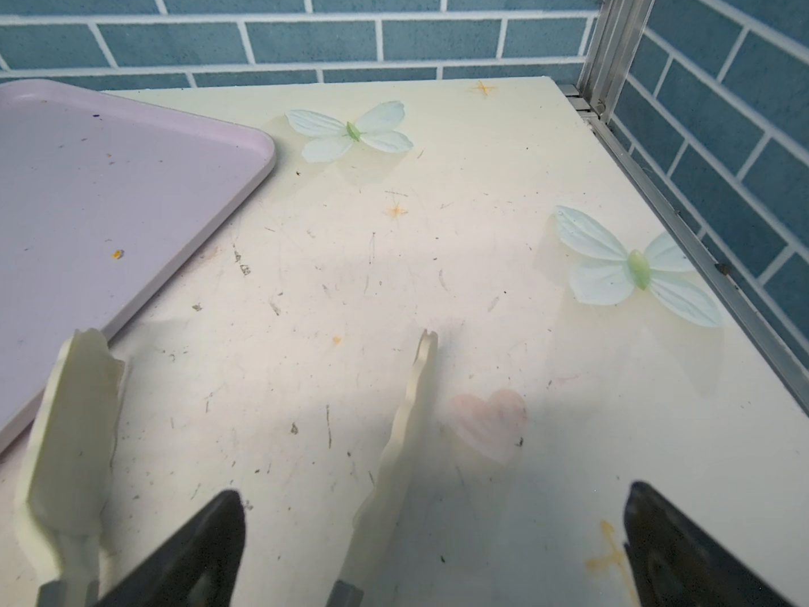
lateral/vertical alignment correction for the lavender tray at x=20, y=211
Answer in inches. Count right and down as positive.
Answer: [-10.0, -0.7]
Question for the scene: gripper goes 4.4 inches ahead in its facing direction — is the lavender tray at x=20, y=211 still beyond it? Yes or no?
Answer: Yes
